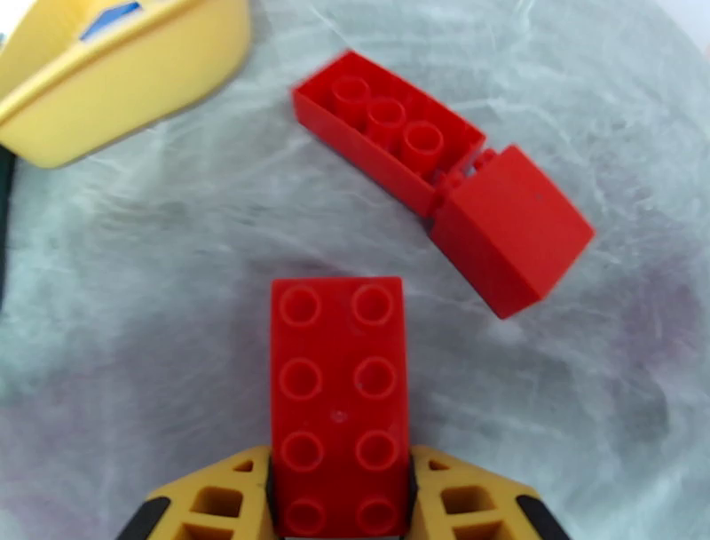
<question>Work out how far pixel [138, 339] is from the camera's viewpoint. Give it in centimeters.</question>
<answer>12.0 centimeters, roughly.</answer>
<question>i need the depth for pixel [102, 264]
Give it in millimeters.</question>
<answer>Its depth is about 129 millimeters.</answer>
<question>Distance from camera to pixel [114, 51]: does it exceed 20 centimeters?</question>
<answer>nope</answer>
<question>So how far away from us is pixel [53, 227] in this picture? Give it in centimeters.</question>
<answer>Somewhere near 13.5 centimeters.</answer>
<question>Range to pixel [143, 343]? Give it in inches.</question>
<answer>Close to 4.7 inches.</answer>
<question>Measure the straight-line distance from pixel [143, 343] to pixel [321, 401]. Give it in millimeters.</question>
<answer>It comes to 80 millimeters.</answer>
